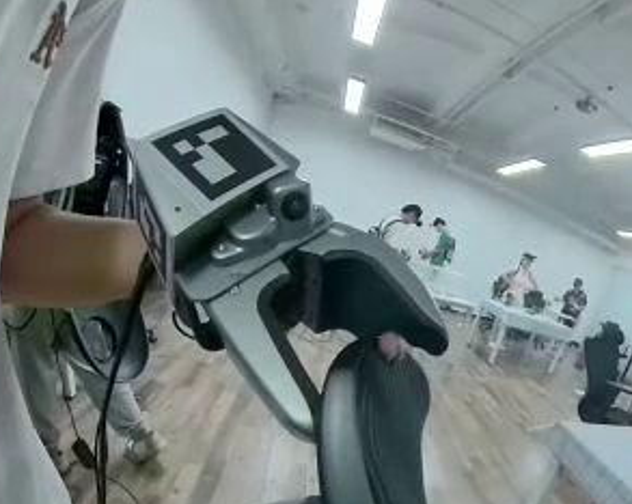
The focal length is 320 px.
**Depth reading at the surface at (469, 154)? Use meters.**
Approx. 5.3 m

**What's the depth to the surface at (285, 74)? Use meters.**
Approx. 4.9 m

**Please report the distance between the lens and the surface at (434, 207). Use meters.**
Approx. 5.4 m

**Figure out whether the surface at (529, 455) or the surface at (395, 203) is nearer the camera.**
The surface at (529, 455)

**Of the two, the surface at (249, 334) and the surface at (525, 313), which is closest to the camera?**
The surface at (249, 334)

